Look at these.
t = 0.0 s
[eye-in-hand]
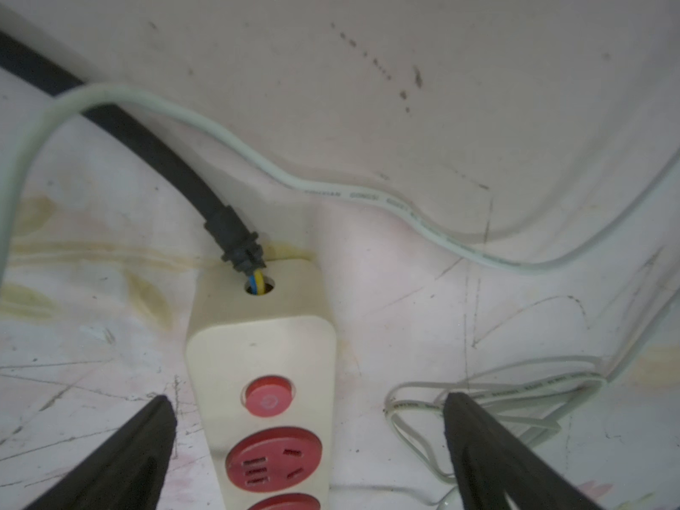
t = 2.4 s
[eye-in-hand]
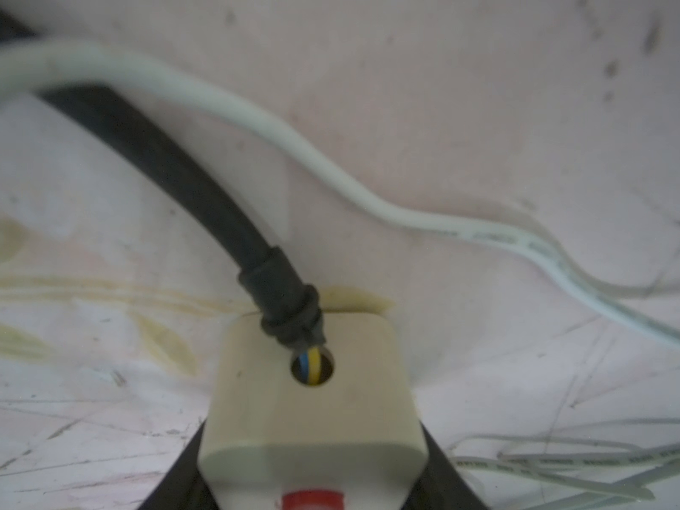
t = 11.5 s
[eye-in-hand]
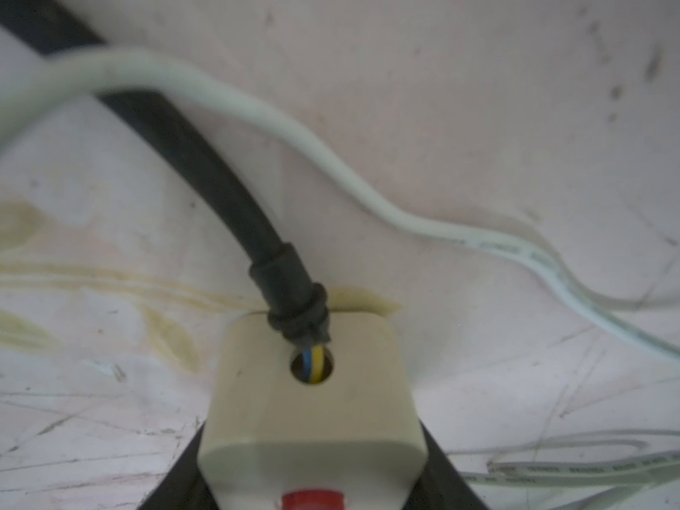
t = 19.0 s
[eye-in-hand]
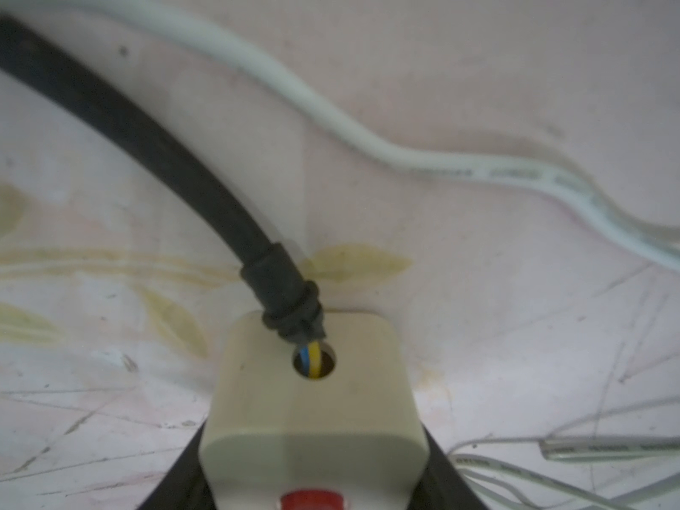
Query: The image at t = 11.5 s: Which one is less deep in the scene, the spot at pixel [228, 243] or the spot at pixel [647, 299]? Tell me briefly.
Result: Should be the spot at pixel [228, 243].
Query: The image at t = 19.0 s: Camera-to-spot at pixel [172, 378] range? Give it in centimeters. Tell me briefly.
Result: Maybe 8.2 centimetres.
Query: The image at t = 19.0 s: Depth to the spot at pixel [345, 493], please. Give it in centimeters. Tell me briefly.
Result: Depth: 6.2 centimetres.
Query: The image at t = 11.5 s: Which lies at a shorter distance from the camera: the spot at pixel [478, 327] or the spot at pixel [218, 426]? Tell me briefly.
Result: The spot at pixel [218, 426], I think.
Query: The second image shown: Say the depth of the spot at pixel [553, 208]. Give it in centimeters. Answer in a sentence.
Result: It's 6.7 centimetres away.
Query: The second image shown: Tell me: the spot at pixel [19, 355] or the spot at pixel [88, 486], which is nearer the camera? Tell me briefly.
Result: Should be the spot at pixel [19, 355].
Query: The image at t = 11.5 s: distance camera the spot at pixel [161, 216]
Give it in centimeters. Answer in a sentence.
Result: It's about 5.2 centimetres away.
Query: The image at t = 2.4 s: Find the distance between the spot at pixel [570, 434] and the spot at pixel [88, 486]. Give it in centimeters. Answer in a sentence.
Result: It's about 24.0 centimetres.
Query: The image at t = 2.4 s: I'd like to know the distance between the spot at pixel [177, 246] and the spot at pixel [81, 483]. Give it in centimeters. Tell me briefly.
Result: Just about 15.9 centimetres.
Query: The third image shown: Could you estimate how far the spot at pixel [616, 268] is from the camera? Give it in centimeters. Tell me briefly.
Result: About 7.7 centimetres from the camera.
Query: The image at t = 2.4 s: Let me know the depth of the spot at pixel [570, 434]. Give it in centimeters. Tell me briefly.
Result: 15.2 centimetres.
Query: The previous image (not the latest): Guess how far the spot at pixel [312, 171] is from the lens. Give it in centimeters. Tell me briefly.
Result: Approximately 5.1 centimetres.
